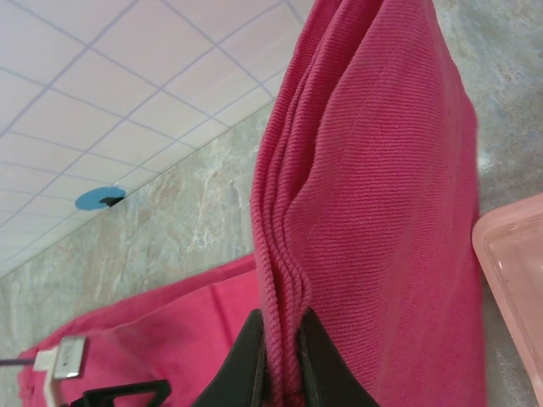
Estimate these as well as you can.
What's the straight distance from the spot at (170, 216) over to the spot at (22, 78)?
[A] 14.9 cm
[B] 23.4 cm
B

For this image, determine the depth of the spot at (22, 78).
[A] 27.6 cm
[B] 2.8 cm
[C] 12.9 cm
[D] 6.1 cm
A

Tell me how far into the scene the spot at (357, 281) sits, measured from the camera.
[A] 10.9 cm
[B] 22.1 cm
A

